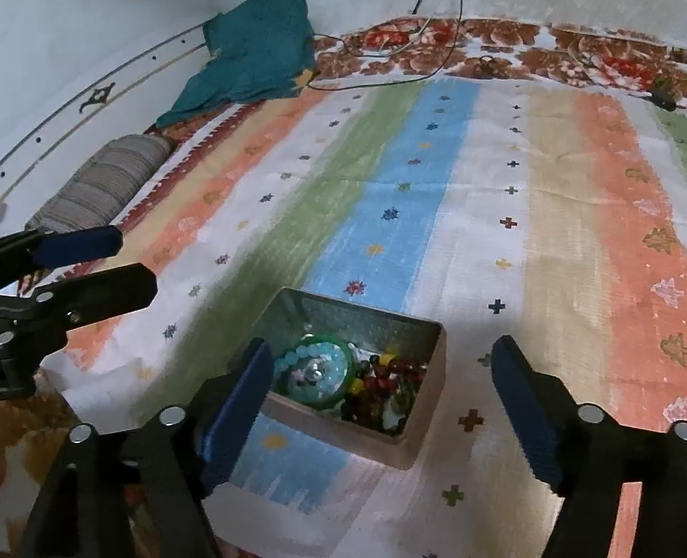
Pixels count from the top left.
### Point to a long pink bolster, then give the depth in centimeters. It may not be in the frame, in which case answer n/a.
n/a

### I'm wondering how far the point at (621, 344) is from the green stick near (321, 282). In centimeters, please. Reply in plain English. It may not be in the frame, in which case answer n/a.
n/a

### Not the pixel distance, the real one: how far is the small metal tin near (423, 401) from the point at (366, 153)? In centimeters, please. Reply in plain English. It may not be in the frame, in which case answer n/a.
Roughly 42.6 cm in a straight line.

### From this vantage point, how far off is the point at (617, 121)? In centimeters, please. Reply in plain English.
Its depth is about 45.5 cm.

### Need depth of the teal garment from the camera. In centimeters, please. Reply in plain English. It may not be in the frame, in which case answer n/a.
The teal garment sits about 86.1 cm away.

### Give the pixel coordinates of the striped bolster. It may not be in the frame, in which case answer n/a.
(98, 189)

